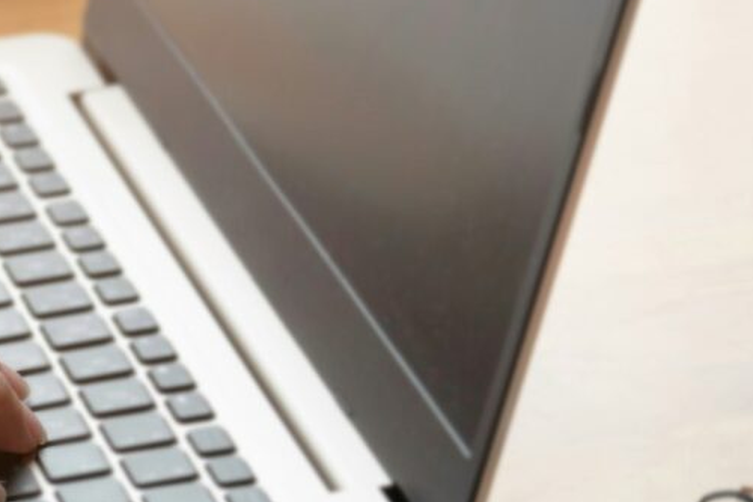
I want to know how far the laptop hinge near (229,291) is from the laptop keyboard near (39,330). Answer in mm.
51

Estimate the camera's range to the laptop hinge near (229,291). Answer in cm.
78.4

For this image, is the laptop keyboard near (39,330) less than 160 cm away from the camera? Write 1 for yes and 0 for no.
1

